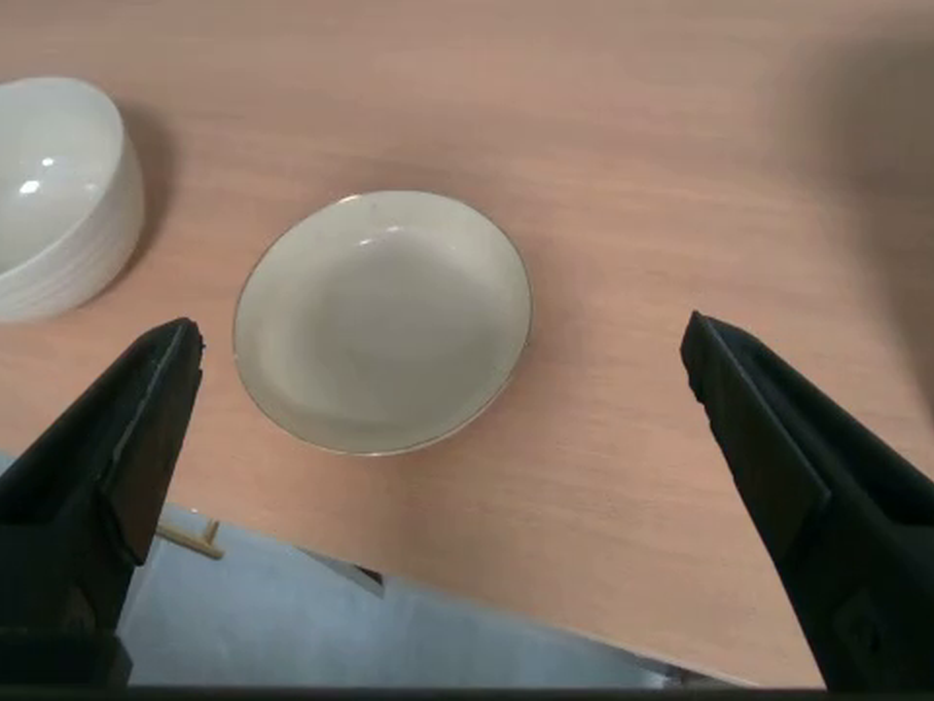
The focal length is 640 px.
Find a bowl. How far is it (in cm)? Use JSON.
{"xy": [382, 330], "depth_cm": 32.3}
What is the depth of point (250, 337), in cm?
32.4
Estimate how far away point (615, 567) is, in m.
0.253
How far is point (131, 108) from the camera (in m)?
0.443
